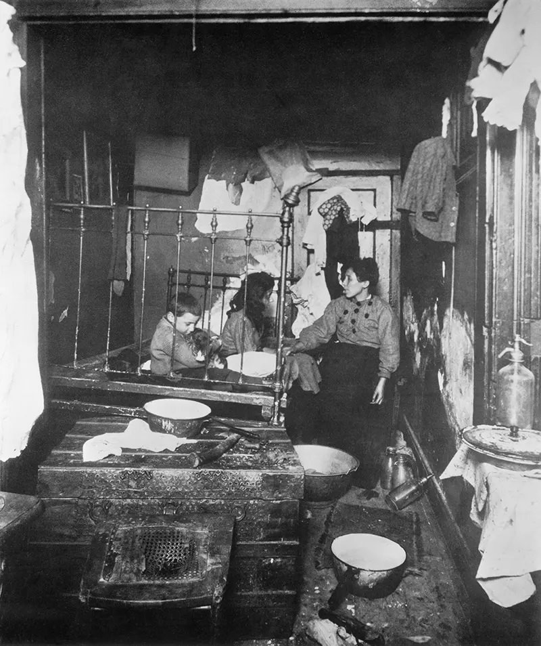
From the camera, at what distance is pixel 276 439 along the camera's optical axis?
11.8ft

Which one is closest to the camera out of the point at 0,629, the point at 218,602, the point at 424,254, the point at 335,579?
the point at 218,602

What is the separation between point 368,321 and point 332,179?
253 cm

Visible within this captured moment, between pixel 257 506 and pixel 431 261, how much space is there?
11.6 feet

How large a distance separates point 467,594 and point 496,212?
8.74 feet

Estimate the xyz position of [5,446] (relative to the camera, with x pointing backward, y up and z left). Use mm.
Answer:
(-3041, -757, 1627)

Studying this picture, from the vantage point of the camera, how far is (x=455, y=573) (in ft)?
13.0

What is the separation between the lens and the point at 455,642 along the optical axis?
316 cm

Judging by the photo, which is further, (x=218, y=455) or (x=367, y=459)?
(x=367, y=459)

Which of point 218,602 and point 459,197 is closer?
point 218,602

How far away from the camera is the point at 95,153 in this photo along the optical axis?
6.17 m

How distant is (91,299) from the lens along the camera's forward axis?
6.04 m

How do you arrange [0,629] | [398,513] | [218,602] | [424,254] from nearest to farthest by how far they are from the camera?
1. [218,602]
2. [0,629]
3. [398,513]
4. [424,254]

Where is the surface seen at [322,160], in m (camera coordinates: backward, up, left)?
(-7.49, 2.46, -0.79)

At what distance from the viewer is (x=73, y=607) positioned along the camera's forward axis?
303 centimetres

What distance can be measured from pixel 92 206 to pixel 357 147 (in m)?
4.80

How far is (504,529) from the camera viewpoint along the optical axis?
7.73ft

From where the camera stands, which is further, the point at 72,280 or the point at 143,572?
the point at 72,280

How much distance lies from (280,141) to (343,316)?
9.61 feet

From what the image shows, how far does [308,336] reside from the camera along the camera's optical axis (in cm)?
654

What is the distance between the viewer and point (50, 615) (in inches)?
119

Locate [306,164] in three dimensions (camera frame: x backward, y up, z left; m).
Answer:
(-7.47, 2.38, -0.53)

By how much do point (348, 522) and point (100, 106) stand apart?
5.53m
